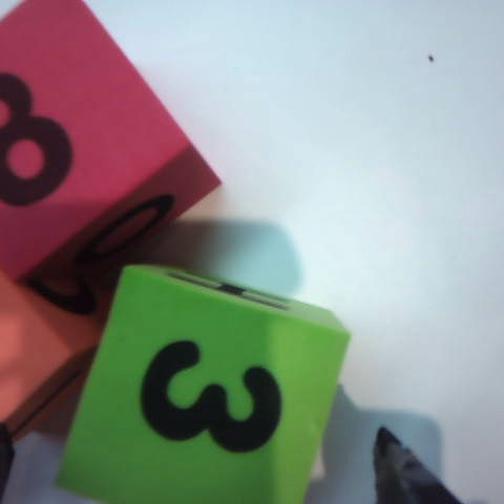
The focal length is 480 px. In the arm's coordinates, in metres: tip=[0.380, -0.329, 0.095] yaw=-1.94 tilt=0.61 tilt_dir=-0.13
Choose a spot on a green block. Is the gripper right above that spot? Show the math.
Green block: pixel (209, 393)
Going straight down, the gripper lands at: (193, 438)
Error right in the picture: about 0.003 m
Error up in the picture: about 0.009 m
Picture right, in the arm's axes = (cos(yaw), sin(yaw)) = (cos(-1.94), sin(-1.94)) = (-0.361, -0.933)
Picture up, in the arm's axes = (-sin(yaw), cos(yaw)) = (0.933, -0.361)
Move = error right * picture right + error up * picture up = 0.003 * (-0.361, -0.933) + 0.009 * (0.933, -0.361) = (0.007, -0.006) m
Goal = tip + move = (0.380, -0.329) + (0.007, -0.006) = (0.387, -0.335) m
Length of the move = sqrt(0.007^2 + (-0.006)^2) = 0.009 m
Lined up (within 0.02 m)? 0.009 < 0.02, so yes
